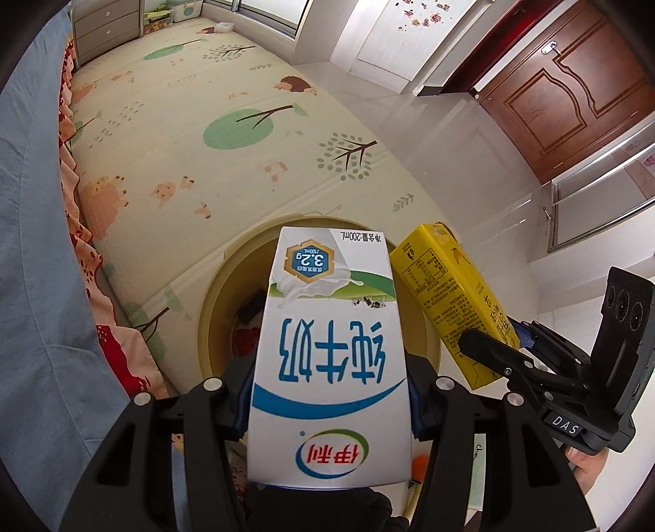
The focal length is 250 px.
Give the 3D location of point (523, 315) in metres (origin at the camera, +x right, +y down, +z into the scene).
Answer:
(0.826, 0.175, 0.823)

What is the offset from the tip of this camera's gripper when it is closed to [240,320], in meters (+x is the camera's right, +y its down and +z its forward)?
(-0.160, 0.050, 0.305)

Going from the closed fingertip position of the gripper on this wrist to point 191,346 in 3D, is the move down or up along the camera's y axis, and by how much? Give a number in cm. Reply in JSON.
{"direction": "down", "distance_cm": 10.5}

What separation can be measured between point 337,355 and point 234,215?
20.35 inches

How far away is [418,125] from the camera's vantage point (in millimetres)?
912

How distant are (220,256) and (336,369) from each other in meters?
0.478

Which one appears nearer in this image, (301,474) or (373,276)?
(301,474)

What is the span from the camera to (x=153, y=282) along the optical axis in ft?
1.394

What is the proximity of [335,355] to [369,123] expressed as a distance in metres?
0.922

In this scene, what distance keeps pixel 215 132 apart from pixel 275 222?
516 mm

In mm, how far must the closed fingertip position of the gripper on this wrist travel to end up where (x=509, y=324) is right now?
132

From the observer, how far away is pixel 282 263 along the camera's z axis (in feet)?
0.339

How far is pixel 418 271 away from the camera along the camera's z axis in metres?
0.162

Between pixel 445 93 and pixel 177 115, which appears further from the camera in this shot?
pixel 445 93

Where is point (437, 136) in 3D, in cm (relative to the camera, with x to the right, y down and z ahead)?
(48.9, -61.7, 94.0)

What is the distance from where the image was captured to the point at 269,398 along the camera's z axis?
0.068 m

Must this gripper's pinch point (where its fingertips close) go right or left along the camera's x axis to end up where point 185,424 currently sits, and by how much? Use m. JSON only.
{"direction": "left", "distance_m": 0.040}

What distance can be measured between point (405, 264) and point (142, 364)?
36.4 centimetres

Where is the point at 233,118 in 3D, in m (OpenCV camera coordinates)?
(-0.275, -0.451, 0.594)

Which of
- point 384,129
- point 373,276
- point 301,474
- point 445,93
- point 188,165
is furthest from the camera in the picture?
point 445,93

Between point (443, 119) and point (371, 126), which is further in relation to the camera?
point (443, 119)

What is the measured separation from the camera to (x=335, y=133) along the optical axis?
701 mm

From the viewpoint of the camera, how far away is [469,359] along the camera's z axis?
0.475 ft

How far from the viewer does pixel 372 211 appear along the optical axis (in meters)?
0.655

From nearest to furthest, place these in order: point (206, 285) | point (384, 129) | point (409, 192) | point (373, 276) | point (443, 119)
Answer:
point (373, 276), point (206, 285), point (409, 192), point (384, 129), point (443, 119)

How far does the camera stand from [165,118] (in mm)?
519

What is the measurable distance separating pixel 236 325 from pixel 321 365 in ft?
1.307
